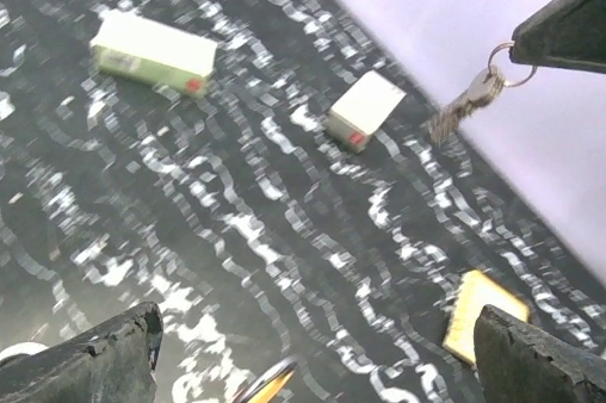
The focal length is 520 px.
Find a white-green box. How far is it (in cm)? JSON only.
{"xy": [155, 54], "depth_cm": 52.7}
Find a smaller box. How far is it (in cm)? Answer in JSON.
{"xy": [363, 109], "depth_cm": 61.2}
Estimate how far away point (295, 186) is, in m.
0.548
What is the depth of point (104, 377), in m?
0.109
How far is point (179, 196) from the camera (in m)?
0.481
